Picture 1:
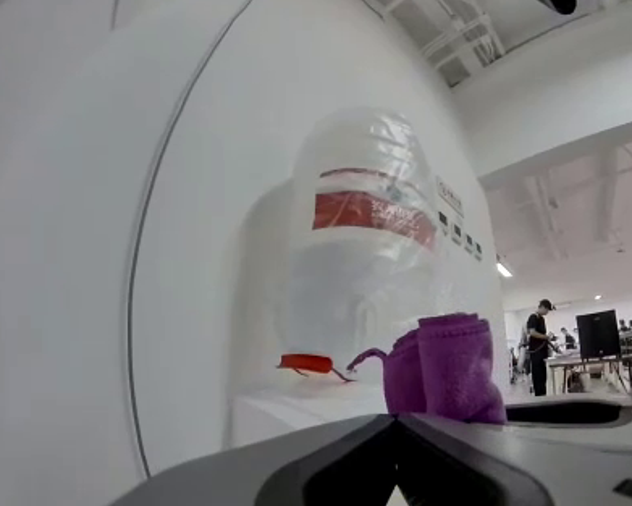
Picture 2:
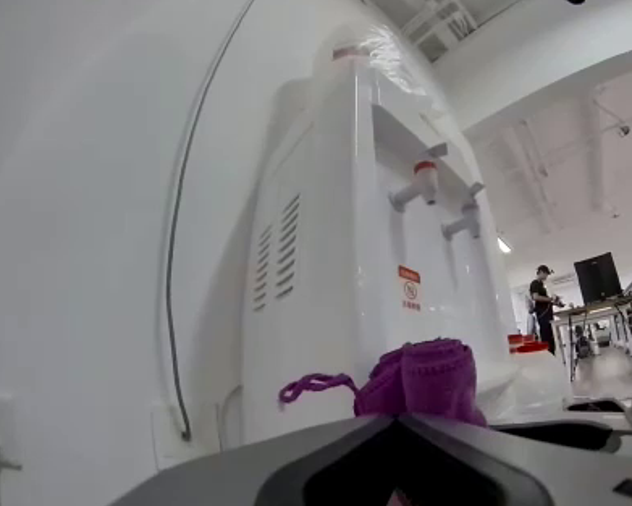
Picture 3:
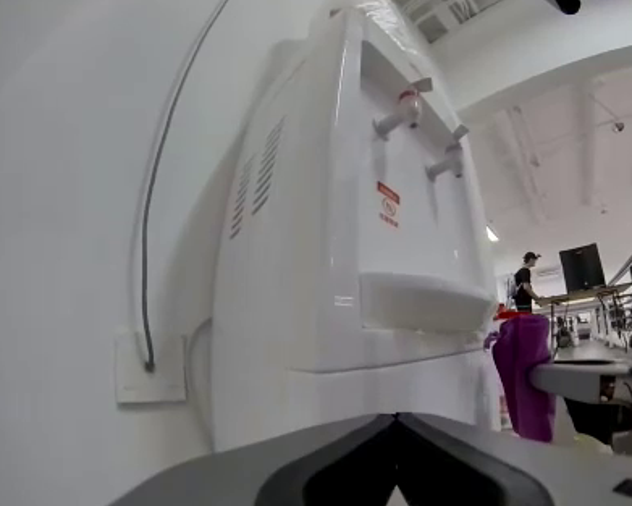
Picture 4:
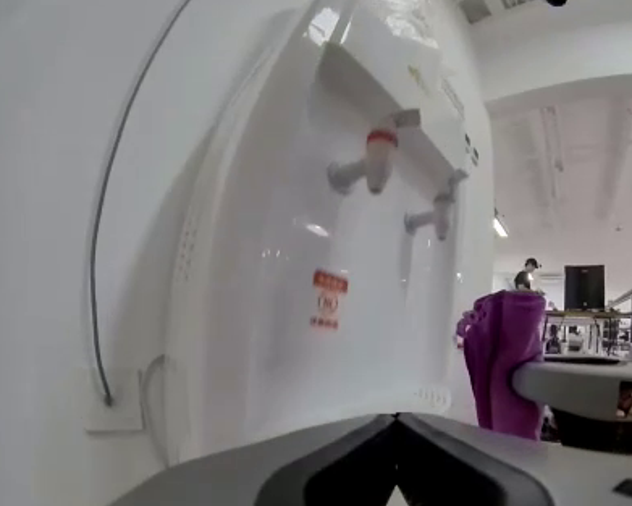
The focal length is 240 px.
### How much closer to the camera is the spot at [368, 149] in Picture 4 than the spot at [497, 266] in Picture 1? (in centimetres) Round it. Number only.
109

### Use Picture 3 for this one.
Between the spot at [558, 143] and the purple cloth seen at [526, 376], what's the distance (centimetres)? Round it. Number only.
467

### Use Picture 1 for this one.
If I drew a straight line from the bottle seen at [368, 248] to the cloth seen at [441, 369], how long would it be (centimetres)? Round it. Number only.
21

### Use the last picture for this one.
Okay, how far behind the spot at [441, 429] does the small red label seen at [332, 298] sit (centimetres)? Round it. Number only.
13

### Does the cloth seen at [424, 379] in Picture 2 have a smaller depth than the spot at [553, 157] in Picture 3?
yep

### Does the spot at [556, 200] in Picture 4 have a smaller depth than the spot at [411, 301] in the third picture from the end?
nope

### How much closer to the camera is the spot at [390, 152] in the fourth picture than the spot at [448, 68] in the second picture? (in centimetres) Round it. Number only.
181

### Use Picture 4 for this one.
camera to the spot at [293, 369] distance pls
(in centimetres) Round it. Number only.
17

